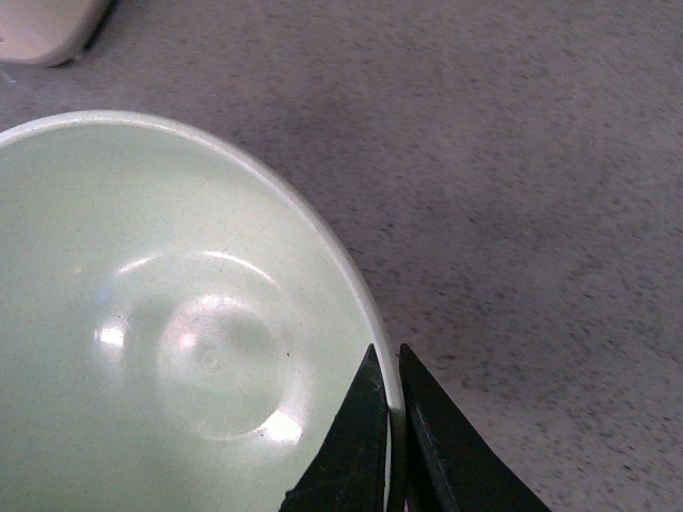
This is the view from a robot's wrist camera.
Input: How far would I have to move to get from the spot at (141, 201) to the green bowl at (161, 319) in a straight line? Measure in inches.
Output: Roughly 1.7 inches in a straight line.
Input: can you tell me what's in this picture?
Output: a pale green bowl sits at the left on a speckled grey surface, with dark gripper fingers at its rim and part of a whitish object in the top left corner.
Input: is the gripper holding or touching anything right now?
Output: yeah, its dark fingers are on either side of the pale green bowl's rim.
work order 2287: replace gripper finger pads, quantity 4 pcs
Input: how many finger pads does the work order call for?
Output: 4 pcs
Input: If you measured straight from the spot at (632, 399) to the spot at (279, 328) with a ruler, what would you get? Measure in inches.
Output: Estimated: 7.4 inches.
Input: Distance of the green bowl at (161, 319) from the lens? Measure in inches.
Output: Around 5.8 inches.
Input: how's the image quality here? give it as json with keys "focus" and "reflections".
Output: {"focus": "a bit soft and grainy", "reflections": "bright glints inside the bowl"}
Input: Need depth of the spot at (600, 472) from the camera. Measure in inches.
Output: I'd say 8.2 inches.
